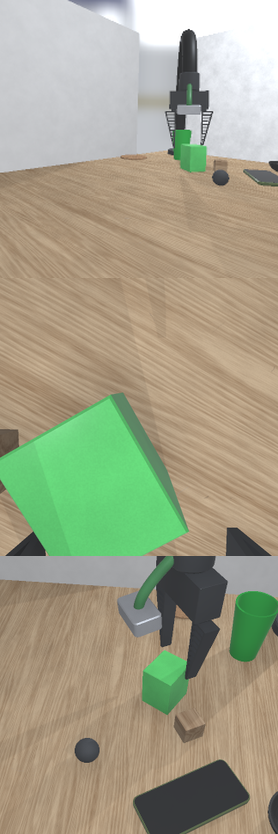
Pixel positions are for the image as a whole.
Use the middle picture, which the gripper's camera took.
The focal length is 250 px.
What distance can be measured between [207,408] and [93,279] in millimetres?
104

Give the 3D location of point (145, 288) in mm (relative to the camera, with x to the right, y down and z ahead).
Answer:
(4, -76, 147)

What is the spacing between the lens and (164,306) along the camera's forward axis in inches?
5.82

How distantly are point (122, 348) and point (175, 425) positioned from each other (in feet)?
0.190

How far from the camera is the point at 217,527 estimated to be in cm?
16.3

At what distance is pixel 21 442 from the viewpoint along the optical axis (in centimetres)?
15.7

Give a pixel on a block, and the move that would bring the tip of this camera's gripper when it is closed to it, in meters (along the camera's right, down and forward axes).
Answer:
(94, 485), offset (-0.014, -0.030, -0.016)

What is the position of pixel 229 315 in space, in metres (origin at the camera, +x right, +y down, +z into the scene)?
(0.054, -0.061, 0.149)

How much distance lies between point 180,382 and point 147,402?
2.4cm

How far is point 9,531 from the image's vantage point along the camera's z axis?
16.3cm

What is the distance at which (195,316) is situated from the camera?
149 millimetres

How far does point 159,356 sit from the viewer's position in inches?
5.95

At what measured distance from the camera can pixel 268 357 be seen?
15.1cm

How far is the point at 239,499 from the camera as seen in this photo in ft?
0.529
